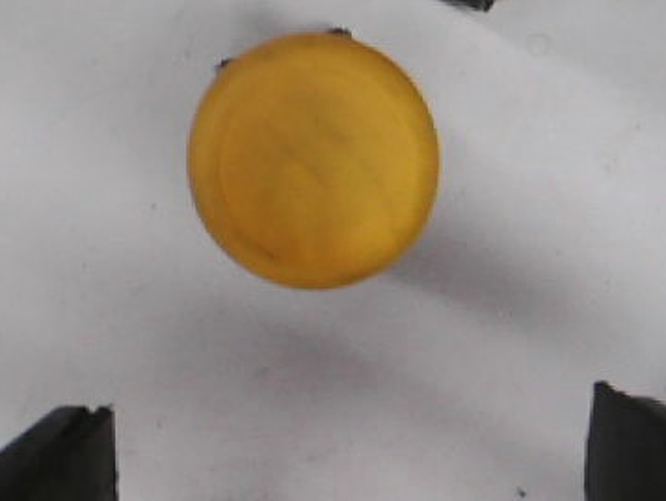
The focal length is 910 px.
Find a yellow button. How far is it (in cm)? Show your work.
Position in the image: (313, 133)
Endpoints: (314, 34), (314, 287)
Apparent size = 287 − 34 = 253 px
Real size ≈ 3.8 cm
Distance from the camera = focal length × real size / apparent size = 910 × 3.8 / 253 = 13.7 cm
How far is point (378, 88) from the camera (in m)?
0.136
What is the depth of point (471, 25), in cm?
20.9
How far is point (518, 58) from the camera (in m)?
0.210
